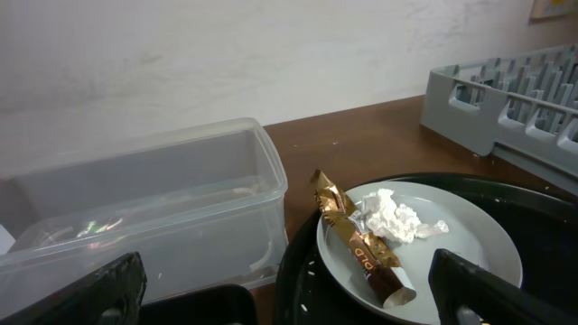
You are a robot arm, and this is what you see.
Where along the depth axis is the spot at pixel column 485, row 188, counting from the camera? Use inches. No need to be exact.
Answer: The spot at pixel column 485, row 188 sits about 15 in away.
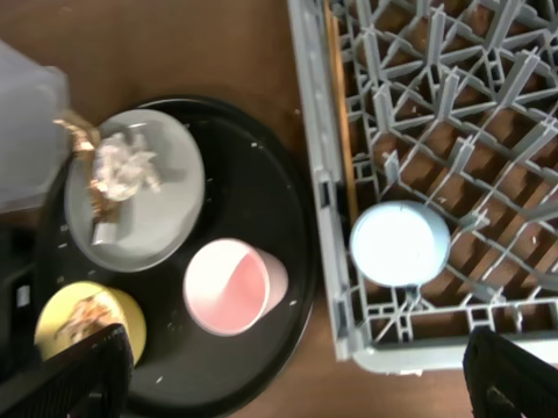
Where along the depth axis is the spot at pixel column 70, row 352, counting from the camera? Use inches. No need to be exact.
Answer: The spot at pixel column 70, row 352 sits about 3 in away.
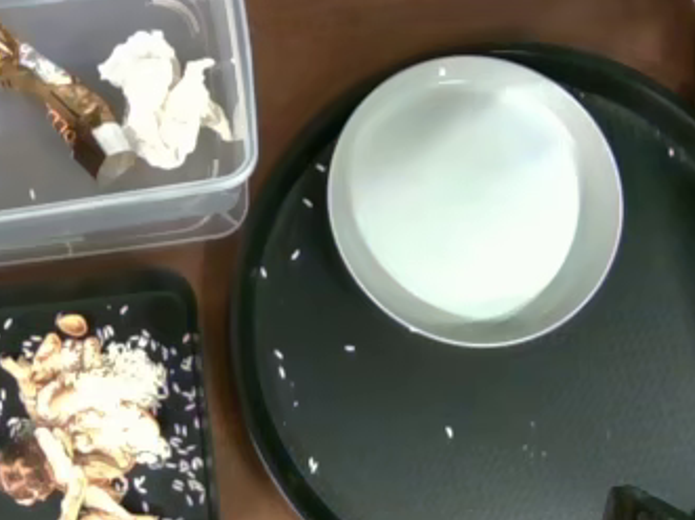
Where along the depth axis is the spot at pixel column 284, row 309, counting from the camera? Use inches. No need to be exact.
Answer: The spot at pixel column 284, row 309 sits about 17 in away.
